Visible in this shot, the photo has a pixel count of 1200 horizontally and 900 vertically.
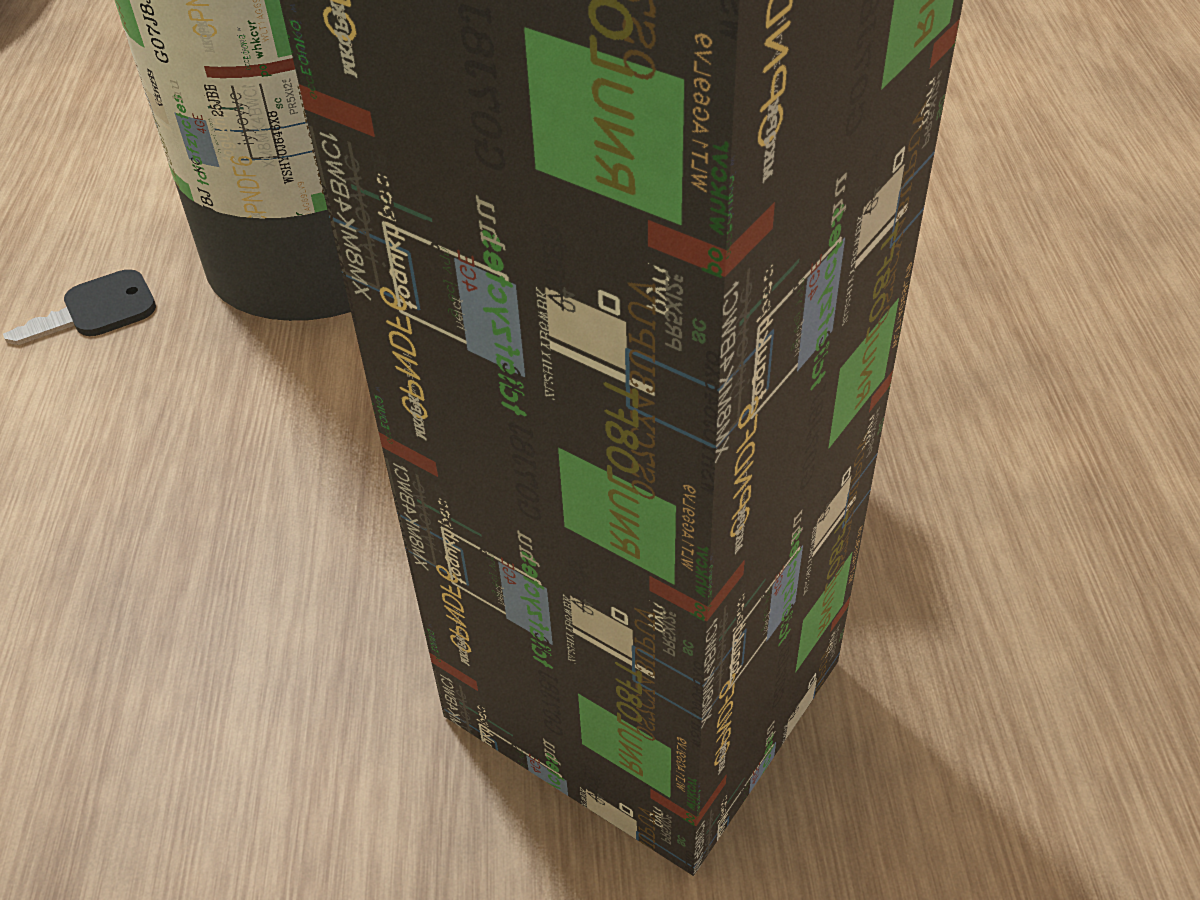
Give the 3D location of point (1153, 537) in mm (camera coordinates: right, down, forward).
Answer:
(146, 23, 328)

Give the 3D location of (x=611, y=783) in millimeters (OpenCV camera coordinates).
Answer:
(2, 70, 263)

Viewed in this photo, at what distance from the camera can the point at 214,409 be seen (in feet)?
1.223

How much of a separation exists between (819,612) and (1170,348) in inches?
7.16

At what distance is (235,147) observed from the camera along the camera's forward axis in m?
0.353

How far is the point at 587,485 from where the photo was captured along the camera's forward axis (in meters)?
0.196

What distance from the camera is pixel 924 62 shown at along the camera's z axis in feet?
0.582

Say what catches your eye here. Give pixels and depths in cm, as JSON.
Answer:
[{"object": "key", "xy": [93, 308], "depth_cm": 40.3}]

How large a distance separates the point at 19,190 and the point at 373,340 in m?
0.313

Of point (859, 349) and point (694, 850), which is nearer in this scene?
point (859, 349)

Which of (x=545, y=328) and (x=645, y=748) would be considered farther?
(x=645, y=748)

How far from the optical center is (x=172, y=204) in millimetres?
446

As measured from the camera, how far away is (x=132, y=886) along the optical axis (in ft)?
0.888

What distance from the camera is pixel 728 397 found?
0.548ft

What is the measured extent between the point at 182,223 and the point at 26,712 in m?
0.198

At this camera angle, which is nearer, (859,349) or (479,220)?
(479,220)

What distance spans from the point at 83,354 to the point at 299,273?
0.242 feet

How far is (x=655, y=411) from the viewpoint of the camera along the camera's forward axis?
0.174 m
